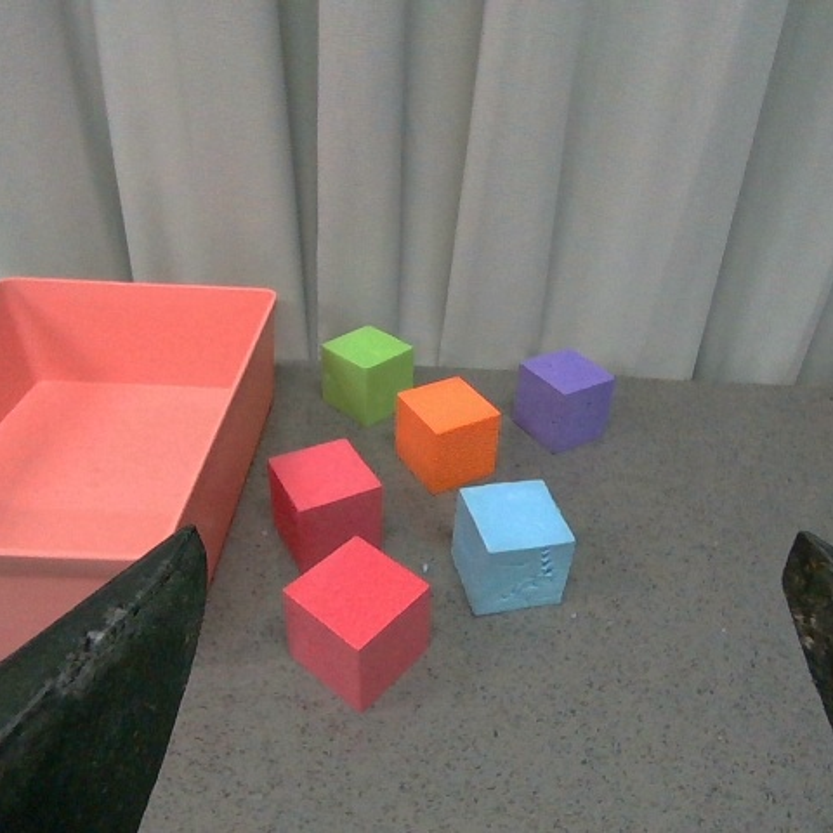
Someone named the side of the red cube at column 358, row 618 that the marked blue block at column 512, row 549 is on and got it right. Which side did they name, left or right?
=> Right.
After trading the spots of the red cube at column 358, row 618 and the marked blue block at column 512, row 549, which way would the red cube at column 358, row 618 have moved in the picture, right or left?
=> Right.
